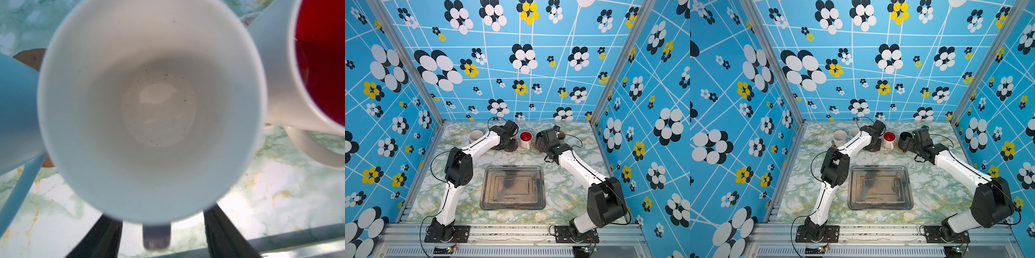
If the end effector should aim straight at the lilac cup seen at (151,107), what in-plane move is needed in centimetres?
left by 0.8 centimeters, then up by 3.8 centimeters
Along the gripper's forward direction, how far do the fingertips have left to the lilac cup seen at (151,107) in centimetres?
6.3 centimeters
